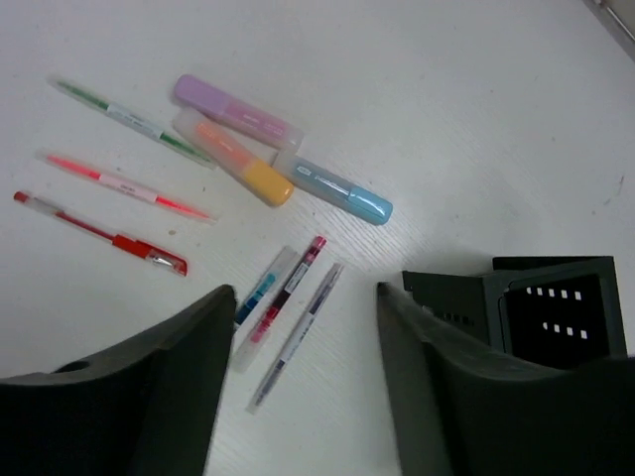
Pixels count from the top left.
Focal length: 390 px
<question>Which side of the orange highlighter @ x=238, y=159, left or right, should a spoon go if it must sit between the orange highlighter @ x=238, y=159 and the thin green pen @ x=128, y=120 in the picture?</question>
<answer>left</answer>
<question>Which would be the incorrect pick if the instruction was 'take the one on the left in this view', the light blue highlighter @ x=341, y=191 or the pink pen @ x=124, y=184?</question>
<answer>the light blue highlighter</answer>
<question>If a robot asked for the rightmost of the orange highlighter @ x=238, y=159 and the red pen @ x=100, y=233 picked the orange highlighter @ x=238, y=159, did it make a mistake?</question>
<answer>no</answer>
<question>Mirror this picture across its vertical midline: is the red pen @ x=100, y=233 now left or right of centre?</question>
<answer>right</answer>
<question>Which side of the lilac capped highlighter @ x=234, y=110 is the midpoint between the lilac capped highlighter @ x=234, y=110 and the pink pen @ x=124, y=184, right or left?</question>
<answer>left</answer>
